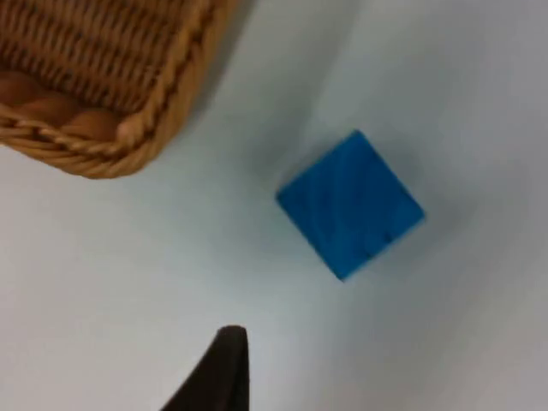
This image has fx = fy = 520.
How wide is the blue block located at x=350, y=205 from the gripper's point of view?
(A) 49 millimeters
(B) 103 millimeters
A

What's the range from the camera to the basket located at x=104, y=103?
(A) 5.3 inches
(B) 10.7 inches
B

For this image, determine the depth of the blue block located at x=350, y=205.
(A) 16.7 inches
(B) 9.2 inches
B

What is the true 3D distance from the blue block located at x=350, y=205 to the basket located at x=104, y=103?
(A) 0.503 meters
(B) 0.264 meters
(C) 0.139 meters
C

